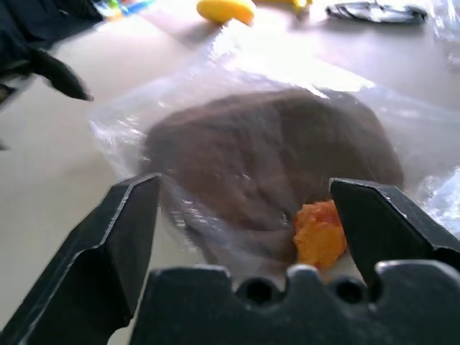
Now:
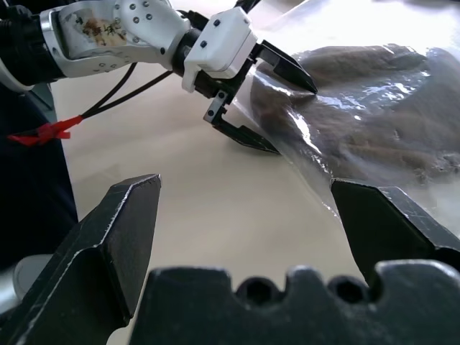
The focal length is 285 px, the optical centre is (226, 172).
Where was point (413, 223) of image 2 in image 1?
on the gripper
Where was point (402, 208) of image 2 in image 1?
on the gripper
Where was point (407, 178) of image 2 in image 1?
hidden
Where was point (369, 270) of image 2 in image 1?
on the gripper
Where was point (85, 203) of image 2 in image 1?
out of view
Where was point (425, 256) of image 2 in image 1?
on the gripper
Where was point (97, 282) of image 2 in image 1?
on the gripper
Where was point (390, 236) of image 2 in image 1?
on the gripper
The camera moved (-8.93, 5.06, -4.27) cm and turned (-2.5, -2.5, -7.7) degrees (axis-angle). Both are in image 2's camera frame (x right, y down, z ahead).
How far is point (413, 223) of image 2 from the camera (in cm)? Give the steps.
Same point in image 1: it moves with the camera, so can't triangulate
Depth ≈ 6.4 cm
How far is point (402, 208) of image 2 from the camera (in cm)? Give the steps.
Same point in image 1: it moves with the camera, so can't triangulate
Depth ≈ 6.8 cm
